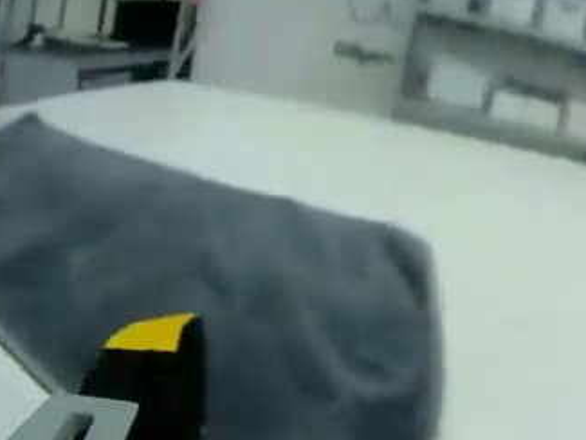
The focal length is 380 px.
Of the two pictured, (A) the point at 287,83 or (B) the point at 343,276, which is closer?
(B) the point at 343,276

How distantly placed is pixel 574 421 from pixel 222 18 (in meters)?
3.179

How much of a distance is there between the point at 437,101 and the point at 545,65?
95.4cm

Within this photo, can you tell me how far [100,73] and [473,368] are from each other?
2590 mm

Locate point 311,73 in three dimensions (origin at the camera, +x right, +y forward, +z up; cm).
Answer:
(10.3, 272.1, 108.7)

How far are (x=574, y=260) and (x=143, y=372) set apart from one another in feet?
1.479

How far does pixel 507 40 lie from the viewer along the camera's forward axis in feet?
6.957

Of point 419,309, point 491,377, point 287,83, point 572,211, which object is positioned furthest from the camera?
point 287,83

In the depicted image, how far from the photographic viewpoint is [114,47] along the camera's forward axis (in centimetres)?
220.9

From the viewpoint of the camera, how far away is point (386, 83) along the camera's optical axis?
2570mm

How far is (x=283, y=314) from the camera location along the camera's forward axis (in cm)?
26.9

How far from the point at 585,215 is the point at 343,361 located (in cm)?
52.2

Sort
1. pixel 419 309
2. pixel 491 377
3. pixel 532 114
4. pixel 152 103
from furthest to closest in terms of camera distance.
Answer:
pixel 532 114 → pixel 152 103 → pixel 419 309 → pixel 491 377

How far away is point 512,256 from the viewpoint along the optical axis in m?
0.370

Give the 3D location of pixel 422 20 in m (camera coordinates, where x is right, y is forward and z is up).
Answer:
(0.853, 2.290, 1.388)

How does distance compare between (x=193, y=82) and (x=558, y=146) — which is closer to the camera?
(x=558, y=146)

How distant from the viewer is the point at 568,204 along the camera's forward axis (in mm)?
539

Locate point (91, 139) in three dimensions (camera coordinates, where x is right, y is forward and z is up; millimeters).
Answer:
(-341, 558, 109)

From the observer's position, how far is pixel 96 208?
368 millimetres

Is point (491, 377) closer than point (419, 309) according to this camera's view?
Yes

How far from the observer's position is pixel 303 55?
2686mm

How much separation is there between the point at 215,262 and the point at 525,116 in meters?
2.330

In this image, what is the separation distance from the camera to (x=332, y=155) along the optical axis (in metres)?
0.652
